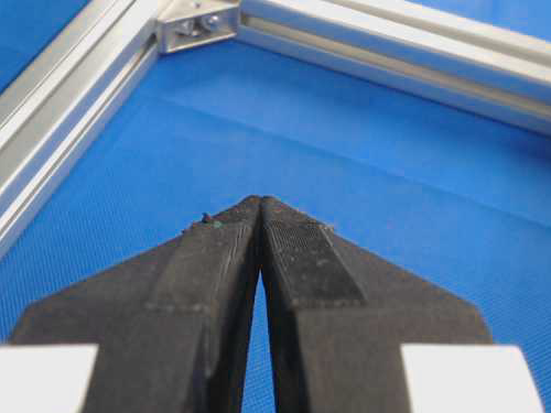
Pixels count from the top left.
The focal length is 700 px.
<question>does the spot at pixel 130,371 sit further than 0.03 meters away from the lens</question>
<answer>yes</answer>
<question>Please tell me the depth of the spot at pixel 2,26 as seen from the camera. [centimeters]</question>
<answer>31.9 centimeters</answer>
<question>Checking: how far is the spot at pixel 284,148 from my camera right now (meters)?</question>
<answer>0.285 meters</answer>
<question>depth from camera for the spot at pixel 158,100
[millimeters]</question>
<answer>296 millimeters</answer>
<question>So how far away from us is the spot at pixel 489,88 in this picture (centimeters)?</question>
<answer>29.8 centimeters</answer>
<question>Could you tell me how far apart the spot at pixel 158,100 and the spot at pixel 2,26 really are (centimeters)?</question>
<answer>8.9 centimeters</answer>
